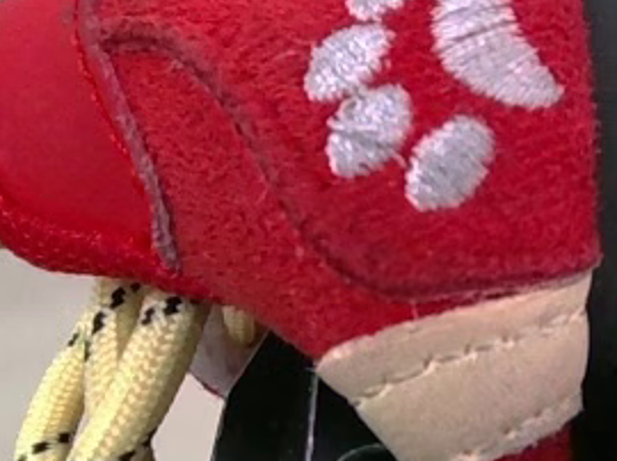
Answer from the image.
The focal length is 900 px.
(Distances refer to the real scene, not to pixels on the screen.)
Quick check: how far is the point at x=581, y=179 from the point at x=67, y=55? Reply in plain English.
=> The distance of the point at x=581, y=179 from the point at x=67, y=55 is about 0.038 m.
In the actual world, the point at x=385, y=28 is how far from the point at x=170, y=391? Reply in plain English.
=> The 3D distance between the point at x=385, y=28 and the point at x=170, y=391 comes to 0.035 m.
how far is the point at x=21, y=240 from the point at x=99, y=138 in real life
Reply in plain English.
=> The distance separating the point at x=99, y=138 and the point at x=21, y=240 is roughly 0.013 m.
The point at x=341, y=94: less than 0.03 m from camera?
=> Nope
